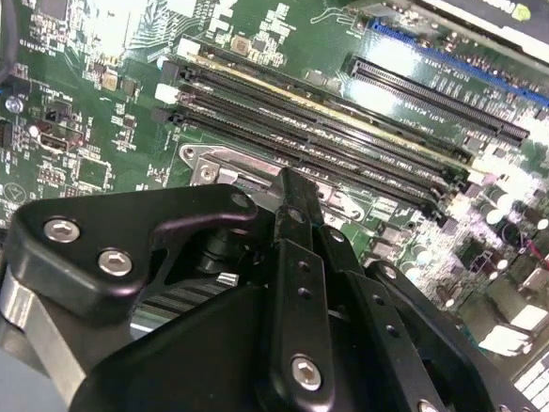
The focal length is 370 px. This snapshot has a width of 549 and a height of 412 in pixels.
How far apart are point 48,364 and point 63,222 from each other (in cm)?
2.7

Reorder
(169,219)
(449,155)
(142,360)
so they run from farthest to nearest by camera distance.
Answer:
(449,155)
(169,219)
(142,360)

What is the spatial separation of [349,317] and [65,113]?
0.168 meters

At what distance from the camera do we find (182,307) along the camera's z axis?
233 mm

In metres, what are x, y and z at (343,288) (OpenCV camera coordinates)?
(0.019, 0.023, 0.104)

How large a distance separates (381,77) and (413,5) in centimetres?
6.8

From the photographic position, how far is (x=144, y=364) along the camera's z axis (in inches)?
2.36

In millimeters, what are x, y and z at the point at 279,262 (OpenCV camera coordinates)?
(1, 14, 92)

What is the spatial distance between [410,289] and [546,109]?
0.425 ft

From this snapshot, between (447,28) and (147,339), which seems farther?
(447,28)

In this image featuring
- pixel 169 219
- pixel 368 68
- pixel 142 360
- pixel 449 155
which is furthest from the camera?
pixel 449 155

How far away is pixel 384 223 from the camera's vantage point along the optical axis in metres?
0.207

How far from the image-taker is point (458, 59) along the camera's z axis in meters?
0.166

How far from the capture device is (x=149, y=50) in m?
0.170

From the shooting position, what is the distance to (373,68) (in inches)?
6.45

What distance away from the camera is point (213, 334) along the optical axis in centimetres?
7.2

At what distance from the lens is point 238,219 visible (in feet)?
0.352

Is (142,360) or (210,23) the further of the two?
(210,23)

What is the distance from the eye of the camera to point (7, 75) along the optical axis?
16.1 cm

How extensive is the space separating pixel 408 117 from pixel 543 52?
79 millimetres

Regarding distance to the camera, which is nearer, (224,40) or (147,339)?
(147,339)

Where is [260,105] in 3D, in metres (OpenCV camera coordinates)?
(-0.007, -0.048, 0.178)

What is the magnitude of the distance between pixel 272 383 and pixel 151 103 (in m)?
0.155
